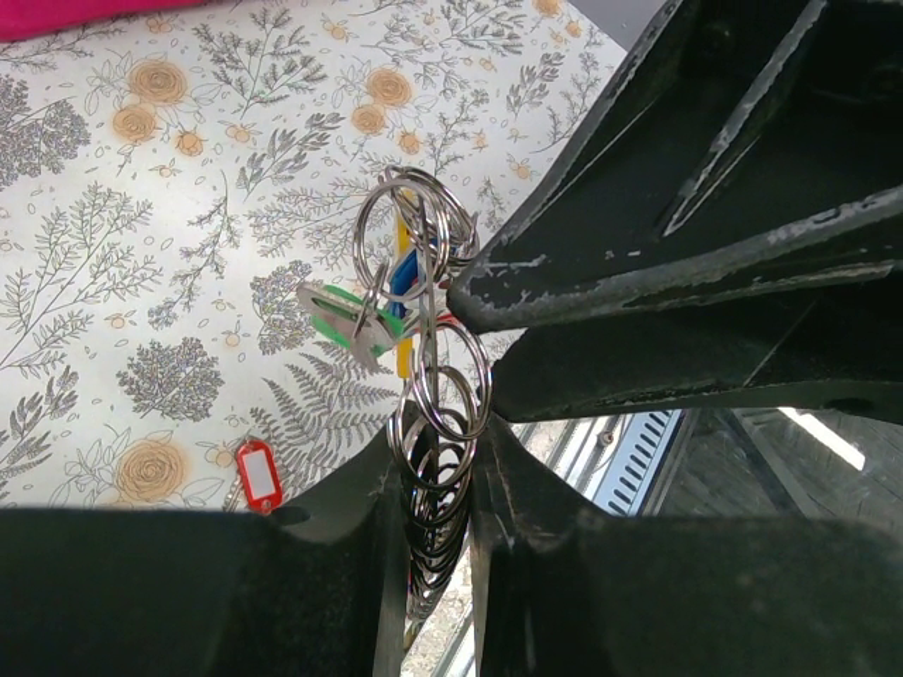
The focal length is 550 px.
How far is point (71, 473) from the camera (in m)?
0.328
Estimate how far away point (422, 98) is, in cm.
48.8
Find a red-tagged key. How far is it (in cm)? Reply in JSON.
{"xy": [256, 459], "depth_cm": 36.1}
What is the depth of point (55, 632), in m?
0.029
